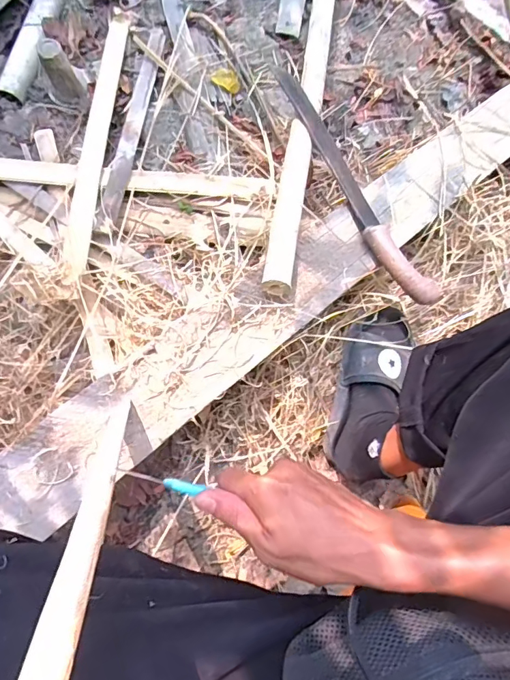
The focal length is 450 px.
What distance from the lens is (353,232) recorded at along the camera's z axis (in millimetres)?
641

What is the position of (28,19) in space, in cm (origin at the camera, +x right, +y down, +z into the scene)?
(-40.1, -56.8, 80.5)

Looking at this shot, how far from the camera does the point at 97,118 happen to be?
2.482ft

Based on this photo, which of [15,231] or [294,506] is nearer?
[294,506]

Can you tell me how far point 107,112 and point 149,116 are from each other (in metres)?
0.07

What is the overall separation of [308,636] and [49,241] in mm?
637

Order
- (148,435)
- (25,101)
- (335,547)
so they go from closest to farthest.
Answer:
1. (335,547)
2. (148,435)
3. (25,101)

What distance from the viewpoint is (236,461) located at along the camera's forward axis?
0.69 meters

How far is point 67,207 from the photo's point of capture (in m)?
0.70

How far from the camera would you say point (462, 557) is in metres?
0.28

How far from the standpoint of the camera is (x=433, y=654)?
290mm

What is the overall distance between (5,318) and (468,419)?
0.64 meters

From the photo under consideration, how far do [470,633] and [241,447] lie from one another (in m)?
0.41

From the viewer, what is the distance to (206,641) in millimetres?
347

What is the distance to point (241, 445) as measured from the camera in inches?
26.62

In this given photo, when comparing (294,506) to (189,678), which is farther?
(189,678)

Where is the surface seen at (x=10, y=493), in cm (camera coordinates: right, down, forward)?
(-27.3, 17.1, 50.7)

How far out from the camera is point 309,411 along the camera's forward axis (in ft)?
2.23

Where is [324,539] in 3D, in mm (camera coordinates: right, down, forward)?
(45, 130, 295)

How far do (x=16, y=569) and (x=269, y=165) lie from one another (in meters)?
0.66

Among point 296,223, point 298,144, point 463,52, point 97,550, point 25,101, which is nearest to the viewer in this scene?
point 97,550

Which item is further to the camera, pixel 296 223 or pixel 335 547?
pixel 296 223

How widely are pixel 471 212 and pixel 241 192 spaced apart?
0.35 meters
